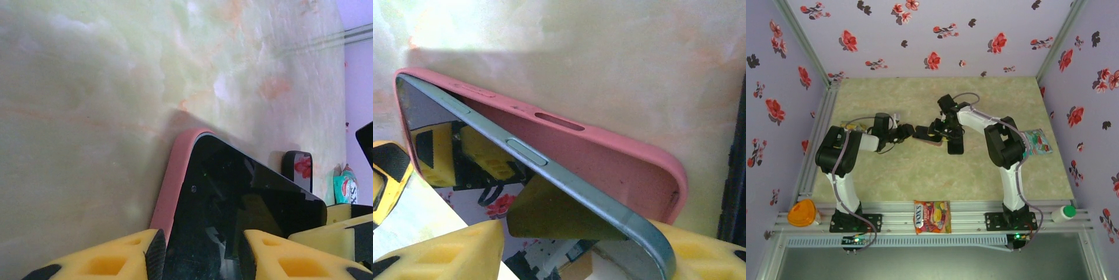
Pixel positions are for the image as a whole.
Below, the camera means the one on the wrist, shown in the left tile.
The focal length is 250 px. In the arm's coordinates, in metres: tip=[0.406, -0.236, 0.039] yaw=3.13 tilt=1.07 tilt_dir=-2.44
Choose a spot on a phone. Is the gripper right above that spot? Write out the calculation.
Phone: at (237, 206)
Going straight down, the gripper lands at: (179, 222)
Error right in the picture: about 0.041 m
Error up in the picture: about 0.003 m
Picture right, in the arm's axes = (cos(yaw), sin(yaw)) = (cos(3.13), sin(3.13)) = (-1.000, 0.012)
Picture up, in the arm's axes = (-sin(yaw), cos(yaw)) = (-0.012, -1.000)
Move = error right * picture right + error up * picture up = 0.041 * (-1.000, 0.012) + 0.003 * (-0.012, -1.000) = (-0.041, -0.003) m
Target = tip + move = (0.406, -0.236) + (-0.041, -0.003) = (0.365, -0.239) m
Distance to move = sqrt((-0.041)^2 + (-0.003)^2) = 0.041 m
Lined up (within 0.02 m)? 0.041 >= 0.02, so no
